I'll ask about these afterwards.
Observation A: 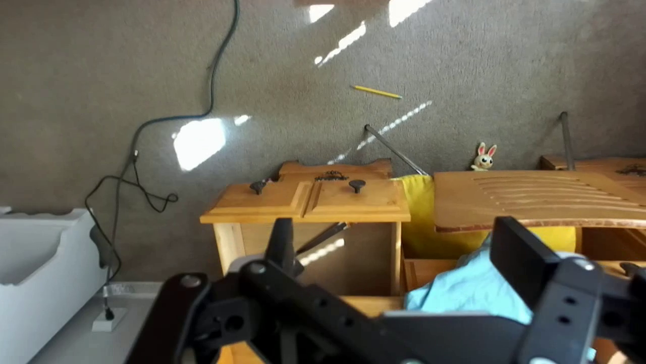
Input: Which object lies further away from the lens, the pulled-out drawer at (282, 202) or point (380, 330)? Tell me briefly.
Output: The pulled-out drawer at (282, 202).
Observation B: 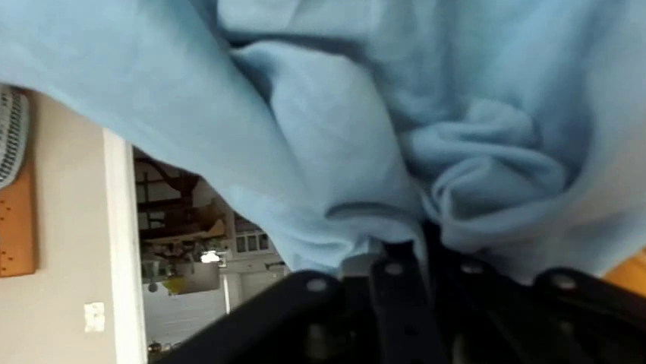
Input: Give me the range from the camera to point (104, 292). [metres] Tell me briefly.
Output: Somewhere near 2.26 m.
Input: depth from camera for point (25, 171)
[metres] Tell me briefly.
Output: About 2.23 m from the camera.
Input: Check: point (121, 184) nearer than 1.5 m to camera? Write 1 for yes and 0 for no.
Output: 0
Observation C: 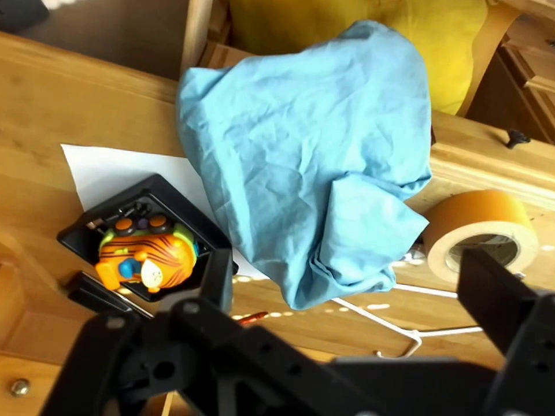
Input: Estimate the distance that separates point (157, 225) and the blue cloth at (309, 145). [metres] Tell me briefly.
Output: roughly 0.22 m
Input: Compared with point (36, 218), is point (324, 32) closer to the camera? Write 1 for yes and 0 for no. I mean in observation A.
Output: 1
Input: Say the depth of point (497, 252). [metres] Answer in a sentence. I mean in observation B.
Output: Point (497, 252) sits about 0.15 m away.
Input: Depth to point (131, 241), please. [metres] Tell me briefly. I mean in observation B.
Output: Around 2.28 m.
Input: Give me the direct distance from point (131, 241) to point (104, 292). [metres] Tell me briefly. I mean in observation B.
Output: Looks like 0.23 m.
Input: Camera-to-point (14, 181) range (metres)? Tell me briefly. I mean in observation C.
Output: Around 0.51 m.
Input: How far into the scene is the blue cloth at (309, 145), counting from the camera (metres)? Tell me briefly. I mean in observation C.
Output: Roughly 0.41 m from the viewpoint.
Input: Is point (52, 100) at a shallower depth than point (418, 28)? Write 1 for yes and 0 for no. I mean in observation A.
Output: 0
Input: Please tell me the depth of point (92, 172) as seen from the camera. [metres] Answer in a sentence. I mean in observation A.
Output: The camera is 1.45 m from point (92, 172).
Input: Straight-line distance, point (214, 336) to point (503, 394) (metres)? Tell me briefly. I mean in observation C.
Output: Best guess: 0.06 m.
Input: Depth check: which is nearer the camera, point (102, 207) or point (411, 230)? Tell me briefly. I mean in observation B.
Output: Closer: point (411, 230)
